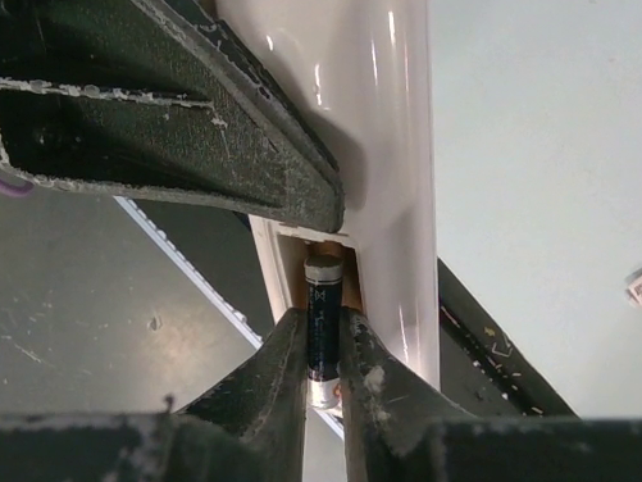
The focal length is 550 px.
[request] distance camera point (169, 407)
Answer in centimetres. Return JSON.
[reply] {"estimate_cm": 48.0}
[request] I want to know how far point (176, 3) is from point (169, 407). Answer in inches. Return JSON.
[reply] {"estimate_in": 17.1}
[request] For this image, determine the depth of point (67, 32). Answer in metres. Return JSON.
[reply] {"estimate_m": 0.118}
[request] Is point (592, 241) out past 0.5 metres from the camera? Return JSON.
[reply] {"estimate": false}
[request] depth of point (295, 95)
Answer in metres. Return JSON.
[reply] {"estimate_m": 0.110}
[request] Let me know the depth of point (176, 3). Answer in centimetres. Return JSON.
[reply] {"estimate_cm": 10.2}
